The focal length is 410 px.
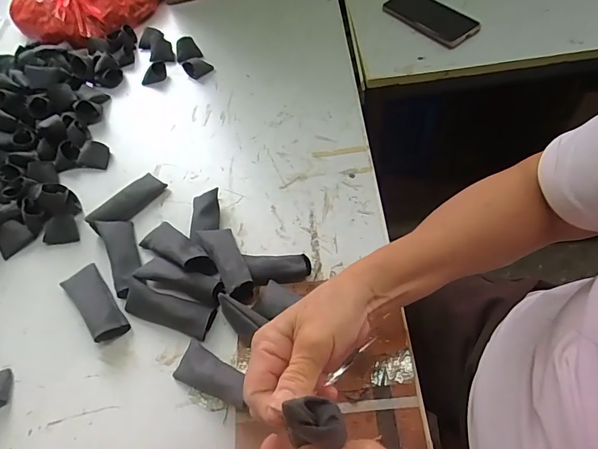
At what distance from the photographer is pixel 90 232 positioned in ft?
1.816

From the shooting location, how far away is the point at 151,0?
0.794 m

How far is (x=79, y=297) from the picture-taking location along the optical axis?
493 millimetres

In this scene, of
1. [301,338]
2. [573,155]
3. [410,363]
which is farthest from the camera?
[410,363]

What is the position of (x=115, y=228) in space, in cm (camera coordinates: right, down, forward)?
(-22.8, 0.5, 51.8)

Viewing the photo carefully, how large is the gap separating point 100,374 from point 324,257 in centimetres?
27.7

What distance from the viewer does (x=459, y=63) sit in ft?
2.070

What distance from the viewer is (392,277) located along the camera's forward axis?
310 millimetres

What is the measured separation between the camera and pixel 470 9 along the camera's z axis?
695 mm

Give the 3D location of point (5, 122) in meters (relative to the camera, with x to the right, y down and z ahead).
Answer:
(-0.435, -0.151, 0.626)

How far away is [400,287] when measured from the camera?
0.315m

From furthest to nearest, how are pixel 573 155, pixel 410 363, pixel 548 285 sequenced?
pixel 548 285 > pixel 410 363 > pixel 573 155

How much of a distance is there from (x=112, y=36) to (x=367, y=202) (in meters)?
0.543

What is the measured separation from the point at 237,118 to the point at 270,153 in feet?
0.293

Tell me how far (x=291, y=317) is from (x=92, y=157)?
46.8 centimetres

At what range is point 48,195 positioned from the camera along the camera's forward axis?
54.0 cm

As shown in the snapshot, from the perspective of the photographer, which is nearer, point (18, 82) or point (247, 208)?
point (247, 208)

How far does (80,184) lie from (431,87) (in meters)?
0.565

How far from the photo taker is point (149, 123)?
655mm

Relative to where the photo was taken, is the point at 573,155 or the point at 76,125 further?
the point at 76,125

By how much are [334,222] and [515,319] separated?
23.1 centimetres

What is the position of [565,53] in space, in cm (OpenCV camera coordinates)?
(42.6, -27.3, 63.2)

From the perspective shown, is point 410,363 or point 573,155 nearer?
point 573,155
